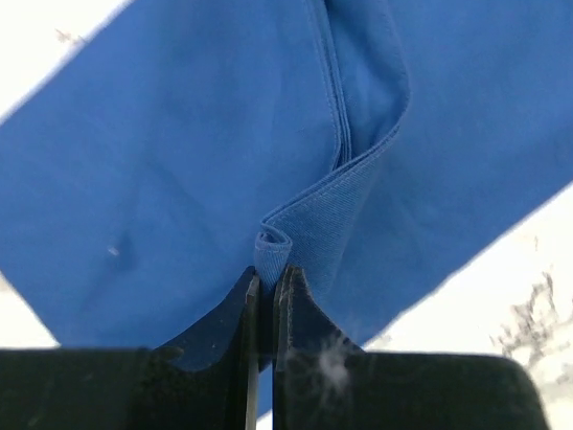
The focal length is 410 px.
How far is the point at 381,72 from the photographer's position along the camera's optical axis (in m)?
0.247

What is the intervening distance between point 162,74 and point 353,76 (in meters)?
0.121

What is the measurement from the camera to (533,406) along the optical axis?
3.0 centimetres

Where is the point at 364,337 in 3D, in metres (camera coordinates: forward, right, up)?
(0.259, 0.050, -0.078)

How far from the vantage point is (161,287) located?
0.273m

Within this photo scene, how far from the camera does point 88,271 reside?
278mm

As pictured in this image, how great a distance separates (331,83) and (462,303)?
16.3 centimetres

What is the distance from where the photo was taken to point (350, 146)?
0.819 ft

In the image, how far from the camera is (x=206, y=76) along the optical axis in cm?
26.0

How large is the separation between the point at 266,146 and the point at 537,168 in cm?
16.7

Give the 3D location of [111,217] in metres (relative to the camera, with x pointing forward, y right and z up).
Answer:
(0.274, -0.117, -0.001)

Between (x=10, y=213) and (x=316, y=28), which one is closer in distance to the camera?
(x=316, y=28)

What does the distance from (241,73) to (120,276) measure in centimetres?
15.5

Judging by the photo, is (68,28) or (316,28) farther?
(68,28)

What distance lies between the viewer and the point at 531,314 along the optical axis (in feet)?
0.853

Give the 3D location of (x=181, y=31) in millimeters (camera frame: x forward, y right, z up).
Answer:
(261, -66, 115)

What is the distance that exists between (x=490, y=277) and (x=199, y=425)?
0.256 meters

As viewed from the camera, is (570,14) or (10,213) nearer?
(570,14)

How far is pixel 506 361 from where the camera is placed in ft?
0.107

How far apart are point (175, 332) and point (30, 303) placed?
0.345 ft

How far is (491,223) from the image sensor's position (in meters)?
0.251
